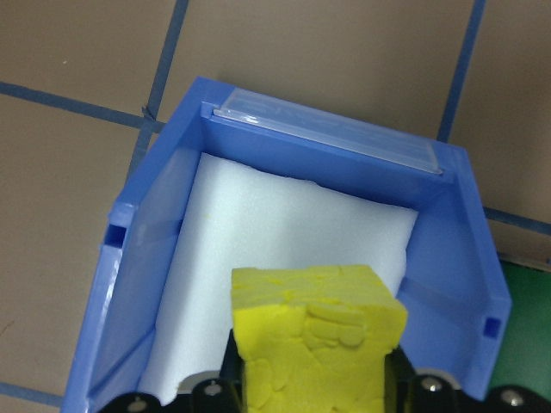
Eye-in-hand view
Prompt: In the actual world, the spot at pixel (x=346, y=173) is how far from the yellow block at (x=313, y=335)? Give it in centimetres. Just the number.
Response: 16.6

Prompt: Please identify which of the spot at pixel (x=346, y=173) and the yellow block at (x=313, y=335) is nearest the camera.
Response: yellow block at (x=313, y=335)

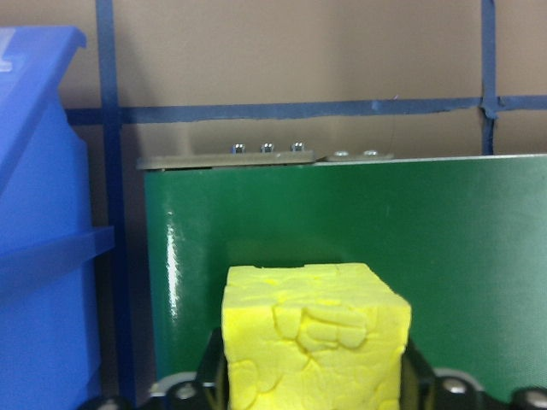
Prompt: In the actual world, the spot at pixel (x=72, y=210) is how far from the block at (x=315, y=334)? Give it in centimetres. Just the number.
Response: 14.6

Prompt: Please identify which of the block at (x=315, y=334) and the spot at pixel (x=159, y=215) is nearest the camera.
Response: block at (x=315, y=334)

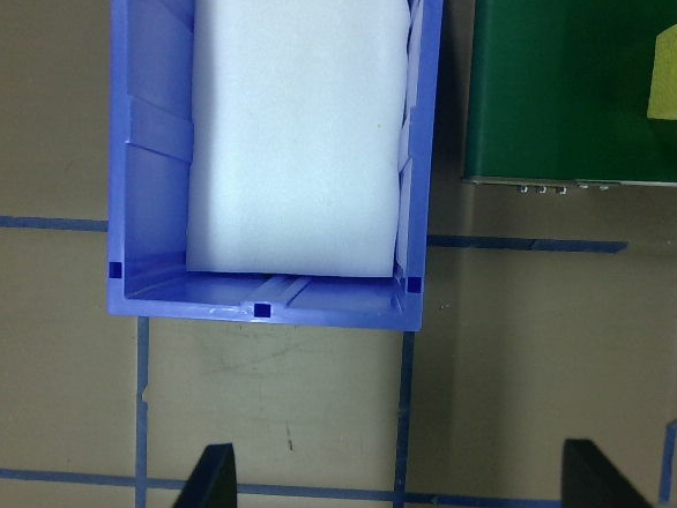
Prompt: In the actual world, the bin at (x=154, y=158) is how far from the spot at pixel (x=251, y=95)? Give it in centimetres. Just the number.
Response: 9.9

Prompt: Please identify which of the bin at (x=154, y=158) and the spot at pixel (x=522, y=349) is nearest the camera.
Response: bin at (x=154, y=158)

